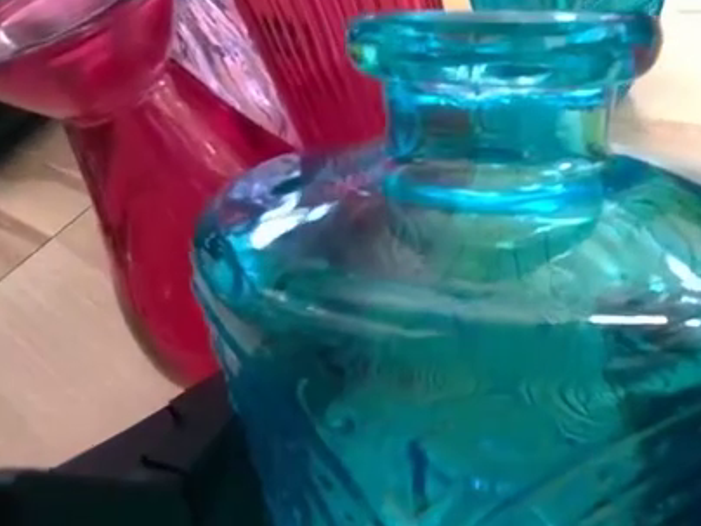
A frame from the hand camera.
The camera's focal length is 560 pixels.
Splitting the photo into two halves along a vertical line through the gripper, is the red vase seen at (58,51) found in the left or right part? left
Would the red vase seen at (58,51) be in the half of this photo touching the neighbouring image if the neighbour went on the left? yes
